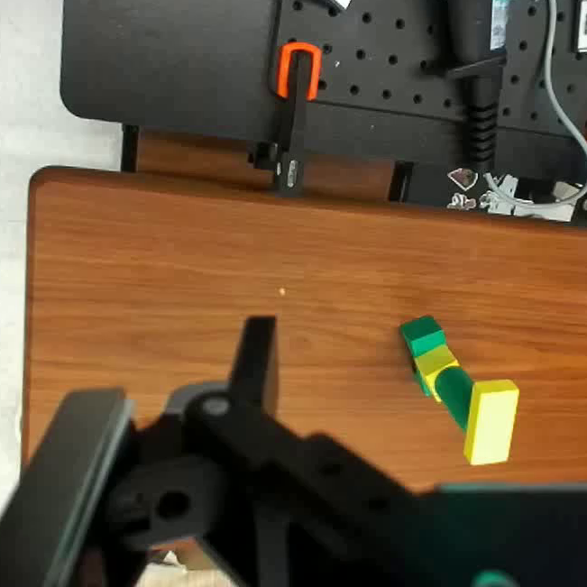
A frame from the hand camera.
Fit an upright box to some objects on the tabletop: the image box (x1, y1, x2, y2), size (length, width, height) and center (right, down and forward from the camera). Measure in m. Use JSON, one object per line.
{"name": "green and yellow toy", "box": [399, 316, 518, 465], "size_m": [0.057, 0.040, 0.146], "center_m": [0.125, 0.063, 0.523]}

